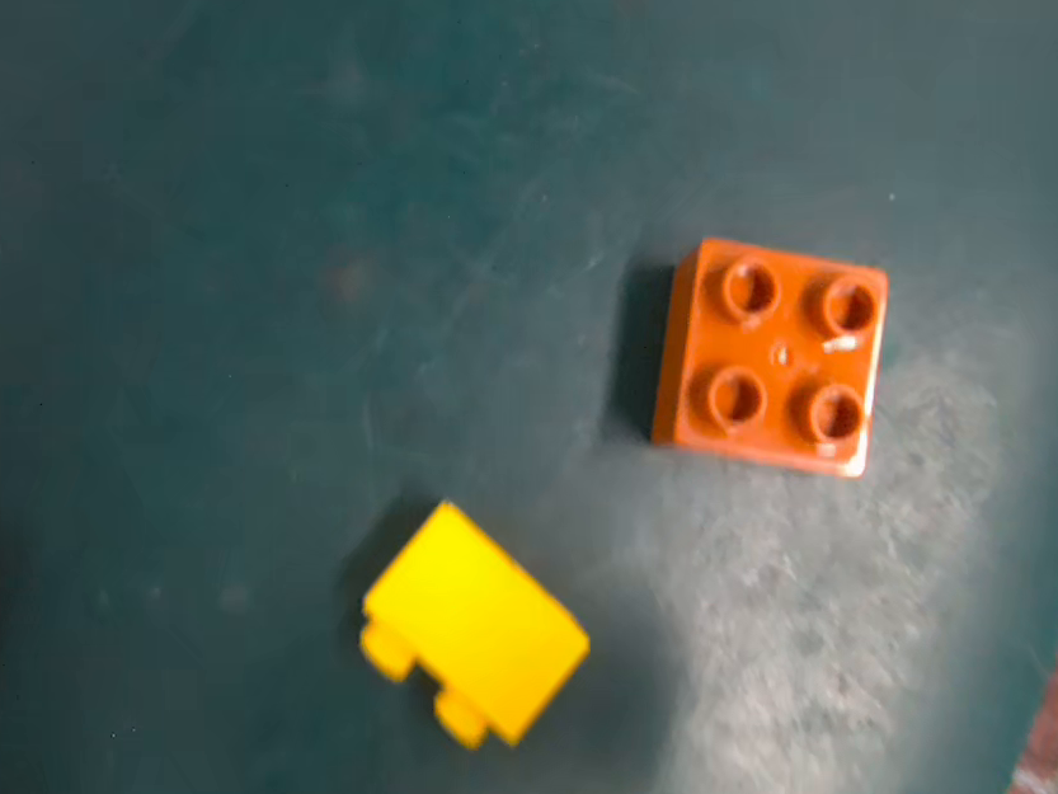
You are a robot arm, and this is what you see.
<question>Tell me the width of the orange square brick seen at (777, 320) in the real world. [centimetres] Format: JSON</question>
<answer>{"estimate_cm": 3.4}</answer>
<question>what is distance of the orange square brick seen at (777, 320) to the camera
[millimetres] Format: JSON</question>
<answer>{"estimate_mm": 135}</answer>
